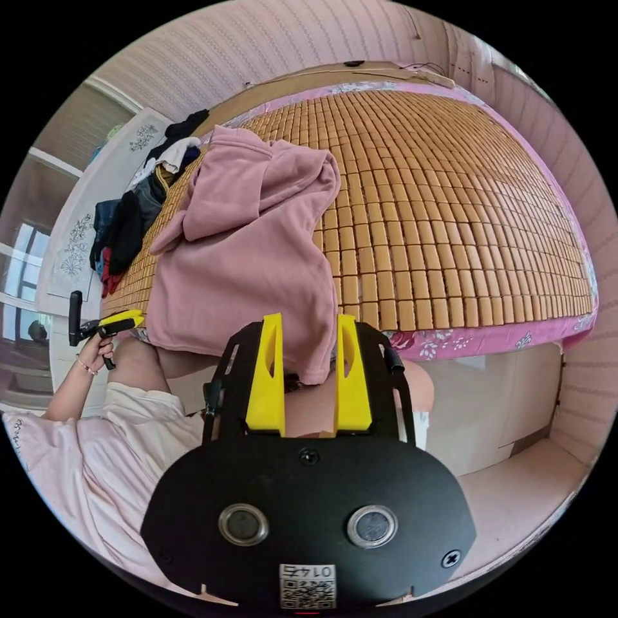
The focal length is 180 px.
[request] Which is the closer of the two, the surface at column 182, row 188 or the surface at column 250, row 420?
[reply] The surface at column 250, row 420, I think.
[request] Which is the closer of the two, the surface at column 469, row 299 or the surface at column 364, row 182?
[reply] The surface at column 469, row 299, I think.
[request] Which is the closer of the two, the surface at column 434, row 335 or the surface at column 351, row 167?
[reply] The surface at column 434, row 335, I think.
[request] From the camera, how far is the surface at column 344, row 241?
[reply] Approximately 9.5 inches.
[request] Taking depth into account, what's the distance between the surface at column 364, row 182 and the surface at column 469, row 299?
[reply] Roughly 9.4 inches in a straight line.
